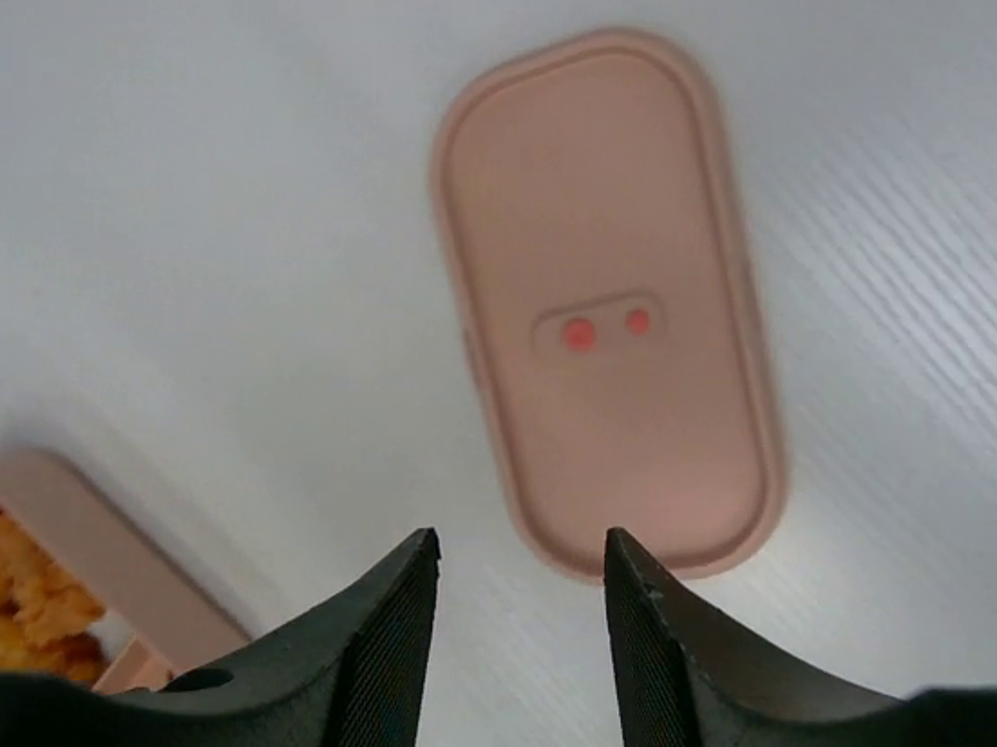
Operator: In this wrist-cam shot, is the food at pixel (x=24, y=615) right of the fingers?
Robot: nope
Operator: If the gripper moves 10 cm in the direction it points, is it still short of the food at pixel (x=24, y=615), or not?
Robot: nope
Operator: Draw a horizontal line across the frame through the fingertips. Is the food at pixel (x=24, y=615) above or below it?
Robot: below
